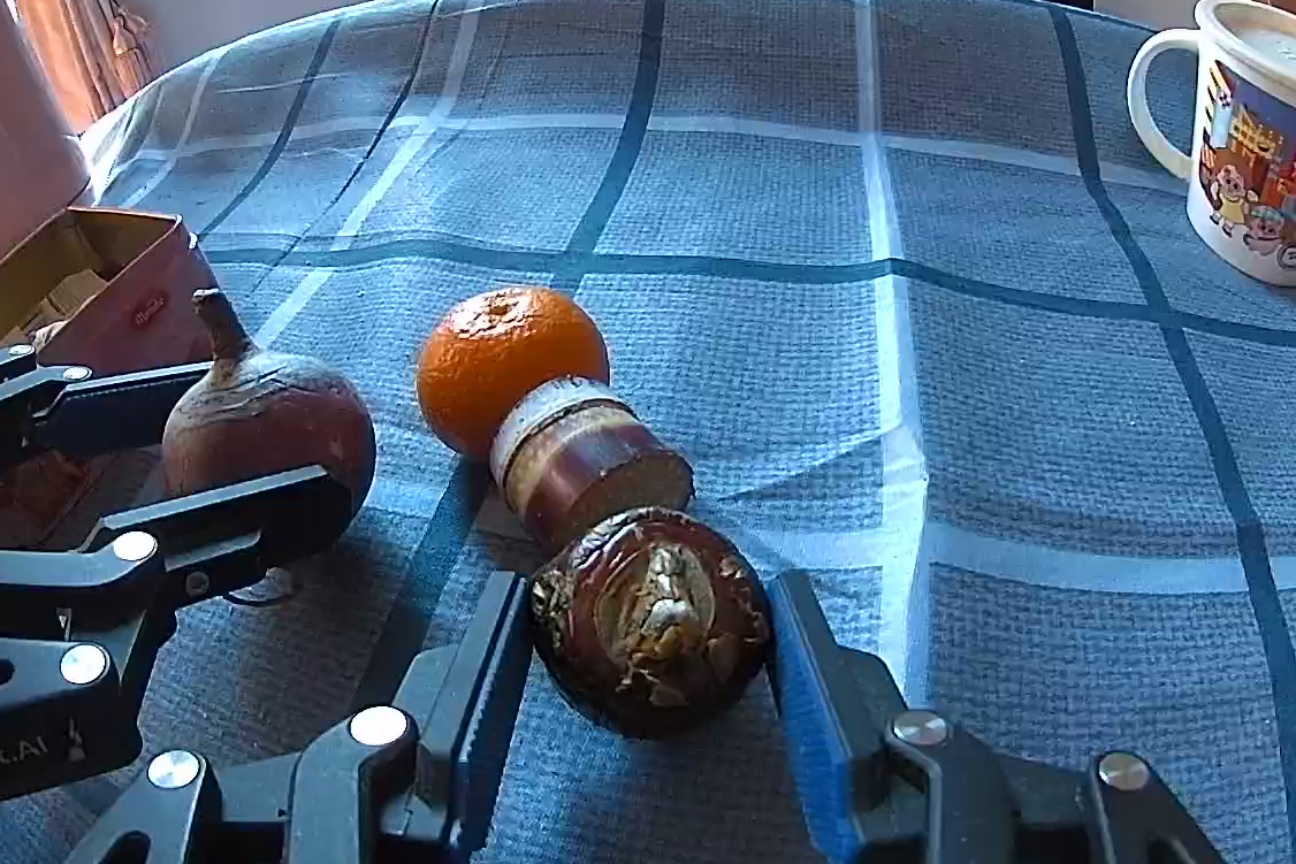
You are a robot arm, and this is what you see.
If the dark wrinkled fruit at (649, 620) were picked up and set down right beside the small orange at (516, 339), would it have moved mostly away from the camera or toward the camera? away from the camera
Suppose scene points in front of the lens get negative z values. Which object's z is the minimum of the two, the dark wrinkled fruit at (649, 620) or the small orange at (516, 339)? the small orange
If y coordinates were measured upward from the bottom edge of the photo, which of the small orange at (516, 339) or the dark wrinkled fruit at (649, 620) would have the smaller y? the dark wrinkled fruit
